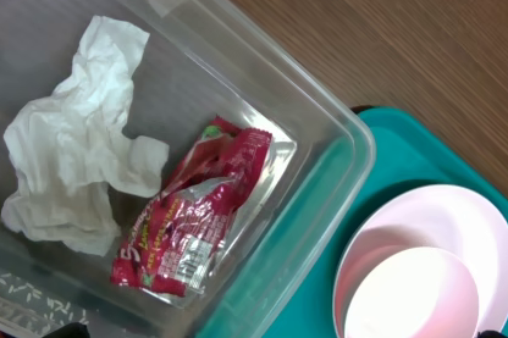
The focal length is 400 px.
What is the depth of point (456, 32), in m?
0.333
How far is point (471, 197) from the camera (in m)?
0.333
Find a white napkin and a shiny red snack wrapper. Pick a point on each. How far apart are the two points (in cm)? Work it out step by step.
White napkin: at (75, 155), depth ~ 24.1 cm
Shiny red snack wrapper: at (166, 254), depth ~ 25.3 cm
Offset across the image ~ 8.1 cm
Depth offset = 25.3 - 24.1 = 1.2 cm
Total distance = sqrt(offset across the image**2 + depth offset**2) = sqrt(8.1**2 + 1.2**2) = 8.2 cm
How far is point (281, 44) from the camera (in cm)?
29.7
